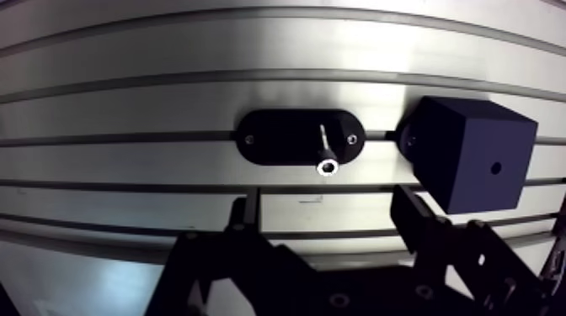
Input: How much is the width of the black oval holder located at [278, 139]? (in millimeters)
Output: That'd be about 44 mm.
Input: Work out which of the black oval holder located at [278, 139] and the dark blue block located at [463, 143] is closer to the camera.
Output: The nearer one is the dark blue block.
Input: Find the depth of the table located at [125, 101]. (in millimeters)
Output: About 256 mm.
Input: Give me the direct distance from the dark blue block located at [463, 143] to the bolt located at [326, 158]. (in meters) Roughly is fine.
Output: Approximately 0.10 m.
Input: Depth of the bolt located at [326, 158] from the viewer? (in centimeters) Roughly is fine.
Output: It's 21 cm away.
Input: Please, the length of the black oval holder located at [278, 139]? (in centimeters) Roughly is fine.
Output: My estimate is 10 cm.
